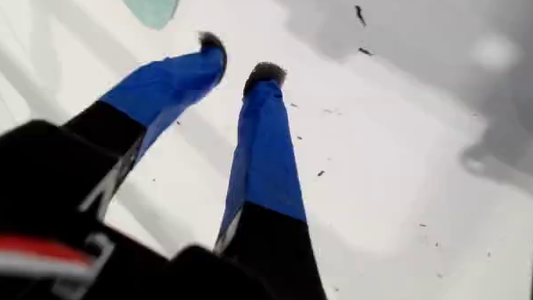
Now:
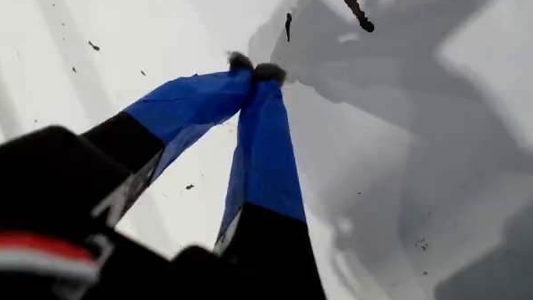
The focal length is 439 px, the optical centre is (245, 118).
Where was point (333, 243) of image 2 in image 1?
[488, 150]
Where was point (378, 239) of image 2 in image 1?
[528, 124]
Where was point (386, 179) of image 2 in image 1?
[517, 67]
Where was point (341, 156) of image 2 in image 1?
[470, 68]
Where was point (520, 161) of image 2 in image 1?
out of view
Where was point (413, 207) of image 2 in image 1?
out of view
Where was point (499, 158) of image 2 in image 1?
out of view
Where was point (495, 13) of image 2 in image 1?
out of view
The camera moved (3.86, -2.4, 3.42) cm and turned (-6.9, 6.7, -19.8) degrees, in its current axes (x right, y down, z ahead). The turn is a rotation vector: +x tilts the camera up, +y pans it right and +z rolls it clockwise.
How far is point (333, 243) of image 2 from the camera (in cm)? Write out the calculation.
Match in image 1: (488, 150)
Lens distortion: small
With the camera's turn undone = (488, 150) rotated by (6.9, -6.7, 19.8) degrees = (409, 165)
Disparity in y = 165 - 243 = -78 px
Pixels from centre = 165 - 118 = 47 px
Depth = (focal length * move down - pixels from centre * move ahead) / disparity = (439 * (-2.4) - 47 * 3.42) / (-78) = (-1053.6 - 160.74) / (-78) = -1214.34 / (-78) = 15.6 cm
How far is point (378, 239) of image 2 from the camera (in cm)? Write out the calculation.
Match in image 1: (528, 124)
Lens distortion: small
With the camera's turn undone = (528, 124) rotated by (6.9, -6.7, 19.8) degrees = (451, 154)
Disparity in y = 154 - 239 = -85 px
Pixels from centre = 154 - 118 = 36 px
Depth = (focal length * move down - pixels from centre * move ahead) / disparity = (439 * (-2.4) - 36 * 3.42) / (-85) = (-1053.6 - 123.12) / (-85) = -1176.72 / (-85) = 13.8 cm
